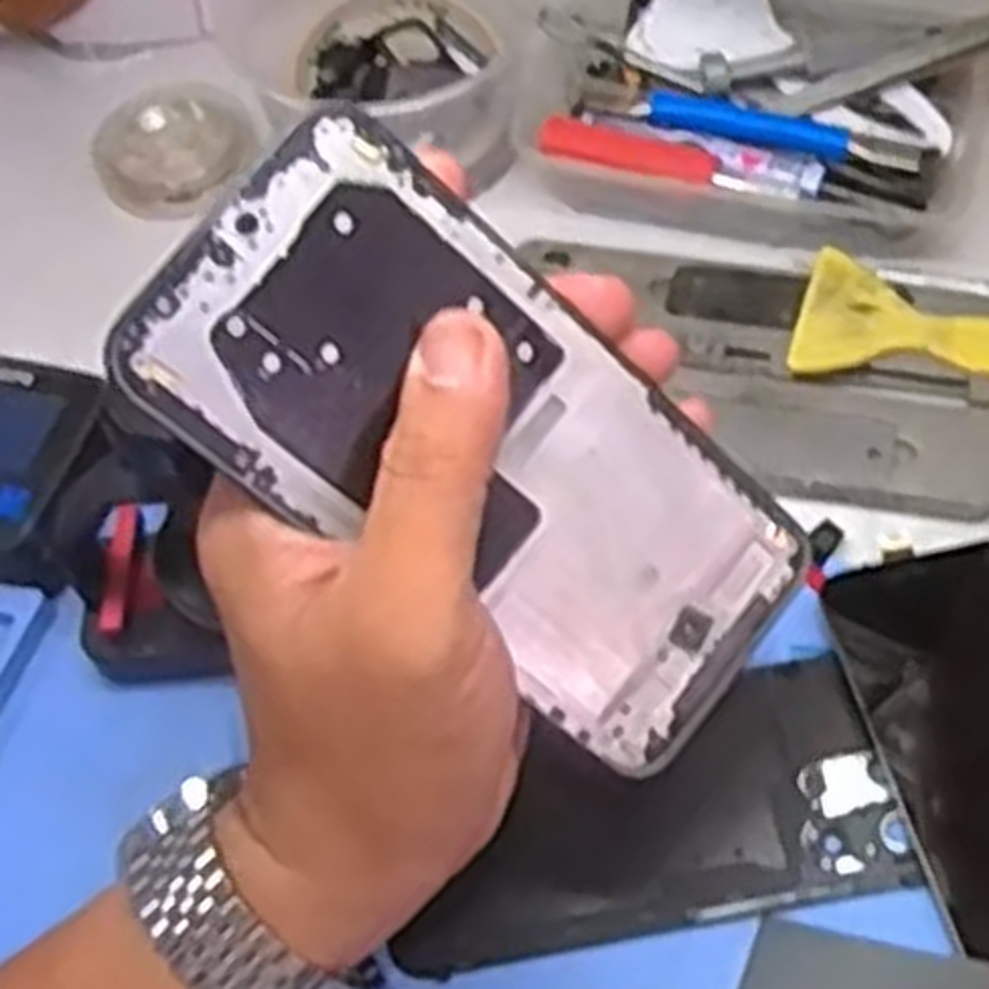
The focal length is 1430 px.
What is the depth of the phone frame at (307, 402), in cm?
31.4
